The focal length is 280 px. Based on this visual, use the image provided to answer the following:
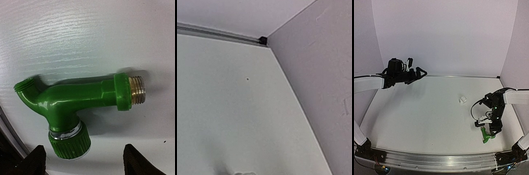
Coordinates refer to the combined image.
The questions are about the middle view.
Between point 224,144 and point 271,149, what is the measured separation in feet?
0.445

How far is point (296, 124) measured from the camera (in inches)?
28.07

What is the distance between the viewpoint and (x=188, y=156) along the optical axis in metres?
0.392

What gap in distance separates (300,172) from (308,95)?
258mm

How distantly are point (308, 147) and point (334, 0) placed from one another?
0.412m

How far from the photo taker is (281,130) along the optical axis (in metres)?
0.637

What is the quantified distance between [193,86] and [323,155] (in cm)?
44.4

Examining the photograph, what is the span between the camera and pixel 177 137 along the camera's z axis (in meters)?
0.393

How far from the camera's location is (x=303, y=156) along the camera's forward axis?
2.167ft

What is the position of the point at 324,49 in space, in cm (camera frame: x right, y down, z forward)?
(17.3, -10.7, 78.2)

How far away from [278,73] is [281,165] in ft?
0.977

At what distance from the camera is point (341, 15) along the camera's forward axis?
75.4 cm

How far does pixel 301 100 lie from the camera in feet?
2.660

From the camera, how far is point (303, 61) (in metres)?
0.815

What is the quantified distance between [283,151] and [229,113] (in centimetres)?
16.6

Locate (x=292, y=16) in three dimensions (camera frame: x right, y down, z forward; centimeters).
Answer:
(8.9, -21.0, 81.9)

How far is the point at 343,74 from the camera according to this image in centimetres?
75.7

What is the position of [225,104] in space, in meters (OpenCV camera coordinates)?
(-0.074, 0.032, 0.525)
